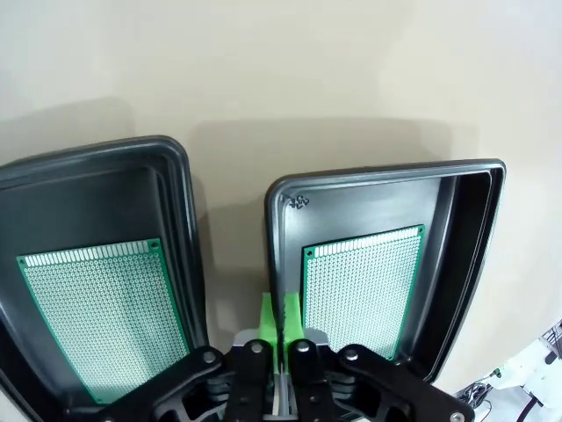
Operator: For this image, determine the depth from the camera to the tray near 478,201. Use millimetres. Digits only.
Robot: 151
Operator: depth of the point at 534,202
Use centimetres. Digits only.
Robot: 22.0
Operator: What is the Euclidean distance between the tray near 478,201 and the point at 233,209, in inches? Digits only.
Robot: 5.2
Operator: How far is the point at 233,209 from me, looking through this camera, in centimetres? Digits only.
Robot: 14.4
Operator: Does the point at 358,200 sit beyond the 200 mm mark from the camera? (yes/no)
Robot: No
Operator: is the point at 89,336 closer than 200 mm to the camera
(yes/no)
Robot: Yes
